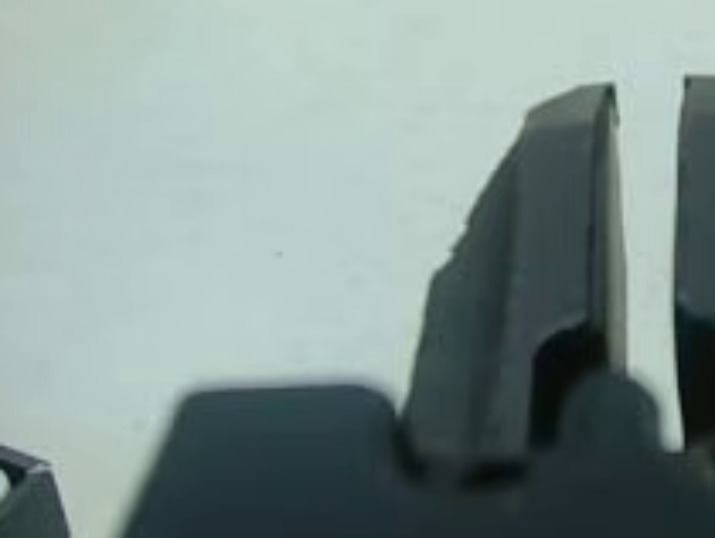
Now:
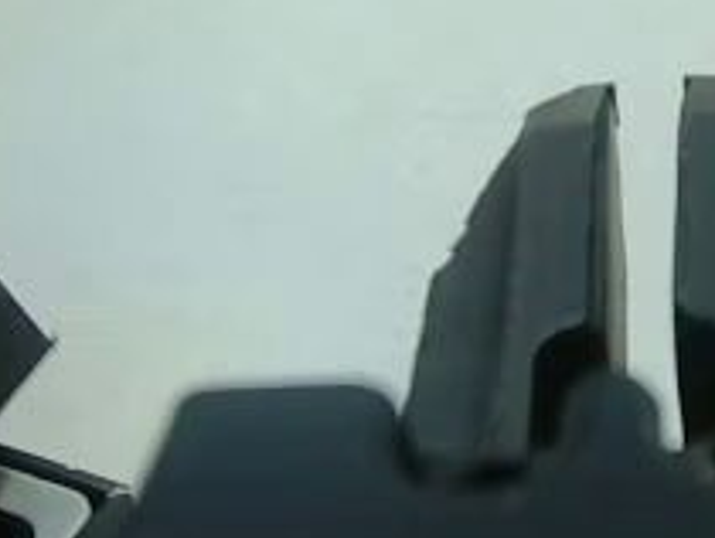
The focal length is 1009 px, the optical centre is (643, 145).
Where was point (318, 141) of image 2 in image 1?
[290, 129]
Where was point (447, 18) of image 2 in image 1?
[424, 11]
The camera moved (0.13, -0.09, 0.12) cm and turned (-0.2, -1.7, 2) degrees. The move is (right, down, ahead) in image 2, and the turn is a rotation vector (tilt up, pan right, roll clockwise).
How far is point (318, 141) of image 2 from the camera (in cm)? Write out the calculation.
In image 1: (290, 129)
Lens distortion: small
With the camera's turn undone = (290, 129) rotated by (0.2, 1.7, -2) degrees = (323, 137)
Disparity in x = 323 - 318 = 5 px, too small to triangulate
Estimated depth: about 30.1 cm
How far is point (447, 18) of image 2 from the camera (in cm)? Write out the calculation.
In image 1: (424, 11)
Lens distortion: small
With the camera's turn undone = (424, 11) rotated by (0.2, 1.7, -2) degrees = (450, 15)
Disparity in x = 450 - 447 = 3 px, too small to triangulate
Estimated depth: about 37.5 cm
